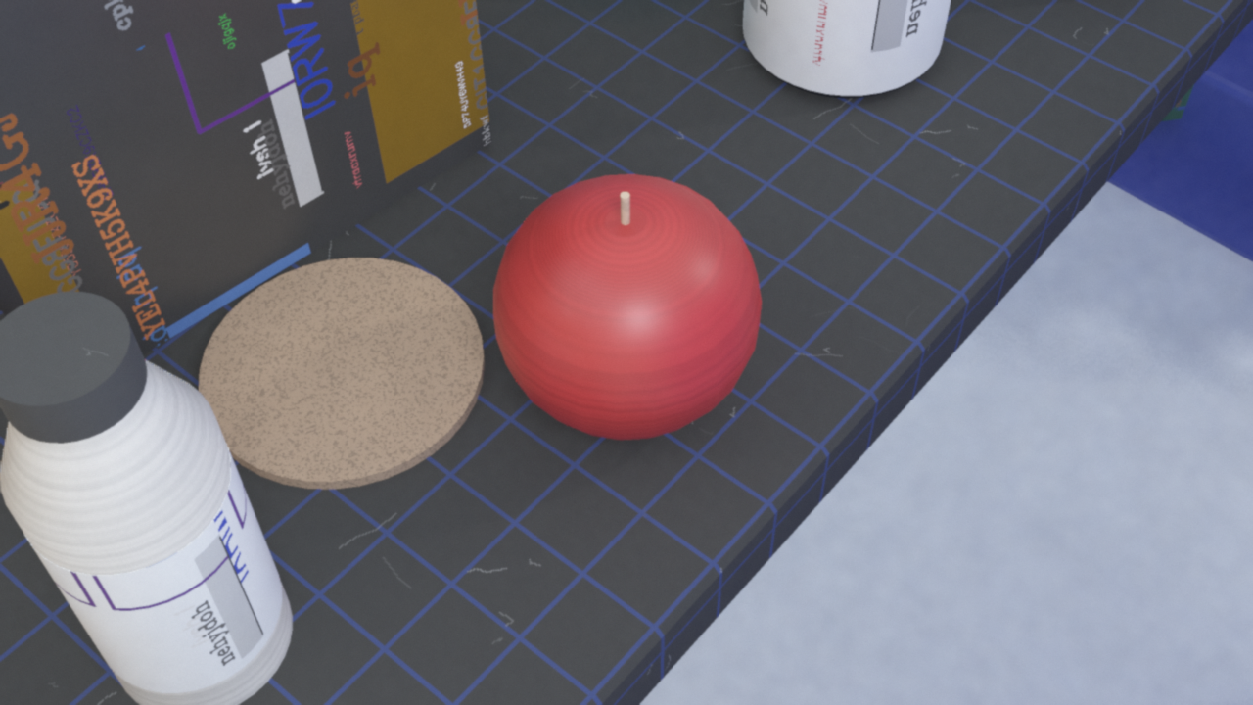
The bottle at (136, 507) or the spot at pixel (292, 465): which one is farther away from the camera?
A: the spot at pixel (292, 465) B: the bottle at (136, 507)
A: the spot at pixel (292, 465)

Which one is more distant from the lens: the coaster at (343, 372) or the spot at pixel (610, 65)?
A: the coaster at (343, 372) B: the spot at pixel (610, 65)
B: the spot at pixel (610, 65)

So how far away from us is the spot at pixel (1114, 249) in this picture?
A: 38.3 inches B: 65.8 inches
B: 65.8 inches

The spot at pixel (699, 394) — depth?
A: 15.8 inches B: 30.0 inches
A: 15.8 inches

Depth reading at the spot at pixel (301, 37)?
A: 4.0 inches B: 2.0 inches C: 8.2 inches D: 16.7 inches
D: 16.7 inches

